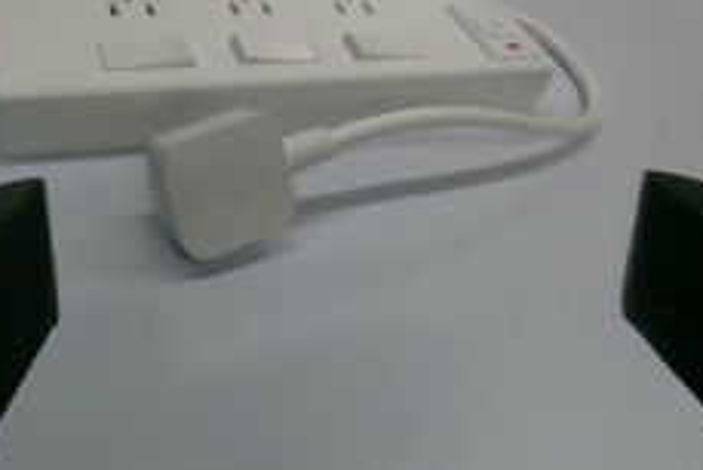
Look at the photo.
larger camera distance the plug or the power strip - the power strip
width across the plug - 4 centimeters
